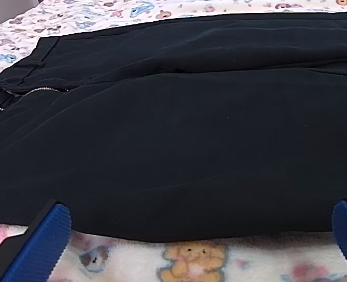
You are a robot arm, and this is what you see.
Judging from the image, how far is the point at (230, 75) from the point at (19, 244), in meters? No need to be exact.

0.24

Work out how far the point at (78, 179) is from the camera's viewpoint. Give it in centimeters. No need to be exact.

19

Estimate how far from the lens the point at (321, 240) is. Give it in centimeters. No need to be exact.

13

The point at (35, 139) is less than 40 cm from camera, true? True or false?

true

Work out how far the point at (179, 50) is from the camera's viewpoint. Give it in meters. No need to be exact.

0.31

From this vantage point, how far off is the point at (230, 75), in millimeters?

278

